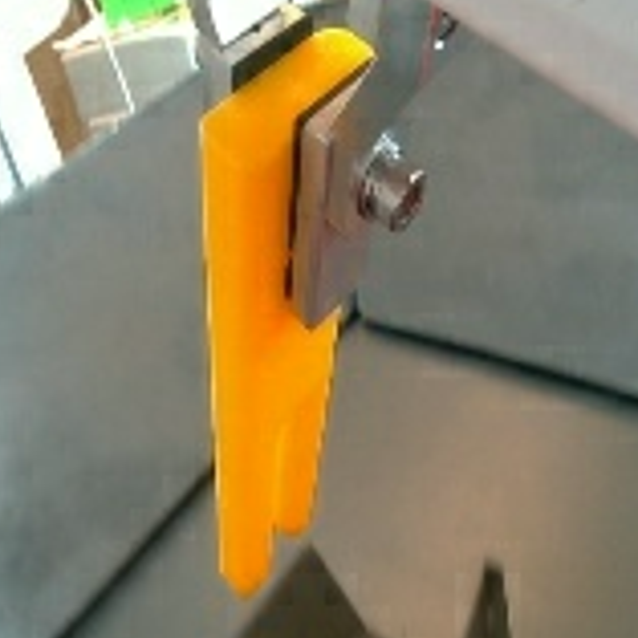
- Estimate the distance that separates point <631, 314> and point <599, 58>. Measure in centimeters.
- My estimate is 33 centimetres.
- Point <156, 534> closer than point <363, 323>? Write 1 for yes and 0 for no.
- 1
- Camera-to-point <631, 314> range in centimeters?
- Estimated at 37 centimetres.
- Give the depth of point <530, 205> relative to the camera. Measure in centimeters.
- That's 42 centimetres.
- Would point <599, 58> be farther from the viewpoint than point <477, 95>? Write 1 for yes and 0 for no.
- 0
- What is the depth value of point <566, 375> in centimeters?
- Estimated at 39 centimetres.
